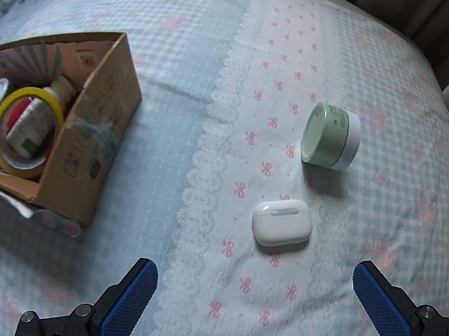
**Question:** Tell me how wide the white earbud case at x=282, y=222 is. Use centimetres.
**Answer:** 5.9

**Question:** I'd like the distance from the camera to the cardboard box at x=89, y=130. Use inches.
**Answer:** 6.0

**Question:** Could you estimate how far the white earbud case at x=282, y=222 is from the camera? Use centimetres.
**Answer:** 22.2

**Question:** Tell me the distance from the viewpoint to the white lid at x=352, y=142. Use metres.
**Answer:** 0.214

